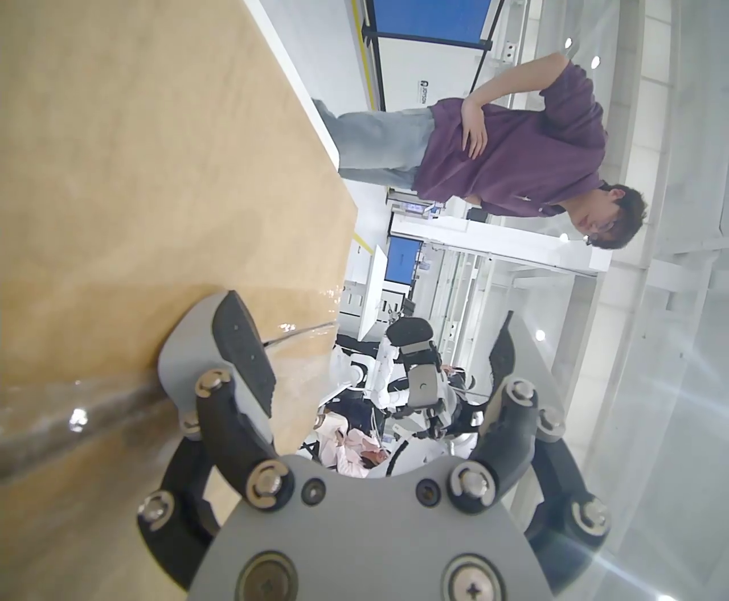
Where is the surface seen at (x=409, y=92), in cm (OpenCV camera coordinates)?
(43.9, -241.6, 306.1)

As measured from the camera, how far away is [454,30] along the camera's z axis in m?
2.153

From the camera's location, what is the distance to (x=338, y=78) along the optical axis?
6.887 feet

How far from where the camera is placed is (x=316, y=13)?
153.4 centimetres

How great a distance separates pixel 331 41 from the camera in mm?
1826

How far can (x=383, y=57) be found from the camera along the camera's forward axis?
2.614 metres

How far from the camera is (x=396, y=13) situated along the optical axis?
2107 millimetres

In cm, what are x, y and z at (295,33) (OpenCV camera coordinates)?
(-41.9, -146.0, 139.2)

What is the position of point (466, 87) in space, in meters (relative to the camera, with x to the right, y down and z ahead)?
(1.009, -2.271, 2.791)

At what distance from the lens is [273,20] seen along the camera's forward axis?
1195 mm

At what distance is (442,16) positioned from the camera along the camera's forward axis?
2.046 metres

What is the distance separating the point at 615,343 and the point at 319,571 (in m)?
9.342

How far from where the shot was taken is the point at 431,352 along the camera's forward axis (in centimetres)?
34.9
